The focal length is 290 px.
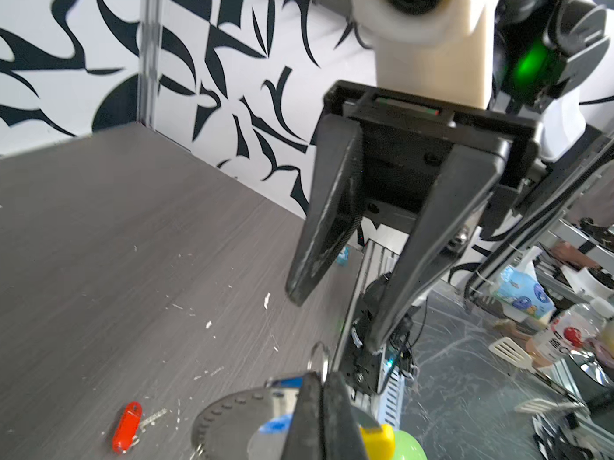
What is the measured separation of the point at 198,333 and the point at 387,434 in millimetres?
411

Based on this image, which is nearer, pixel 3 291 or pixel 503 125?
pixel 503 125

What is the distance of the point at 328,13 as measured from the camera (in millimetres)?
607

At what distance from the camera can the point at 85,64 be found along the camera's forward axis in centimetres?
66.2

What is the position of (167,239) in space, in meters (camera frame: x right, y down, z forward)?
(-0.267, 0.017, 0.577)

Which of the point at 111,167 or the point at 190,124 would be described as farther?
the point at 190,124

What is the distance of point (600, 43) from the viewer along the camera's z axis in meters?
0.176

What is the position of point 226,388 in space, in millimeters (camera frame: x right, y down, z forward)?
(-112, 209, 425)

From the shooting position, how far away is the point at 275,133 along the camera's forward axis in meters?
0.778

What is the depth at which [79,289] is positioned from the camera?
45.1cm

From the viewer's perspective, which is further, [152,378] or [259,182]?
[259,182]

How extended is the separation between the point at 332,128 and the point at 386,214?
0.059m

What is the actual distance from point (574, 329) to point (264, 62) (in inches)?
35.75

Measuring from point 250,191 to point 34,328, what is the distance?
494 millimetres

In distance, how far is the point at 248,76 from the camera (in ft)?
2.402

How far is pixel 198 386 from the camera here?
16.28 inches

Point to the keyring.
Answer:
(227, 431)

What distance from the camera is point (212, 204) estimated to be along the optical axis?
0.697 m
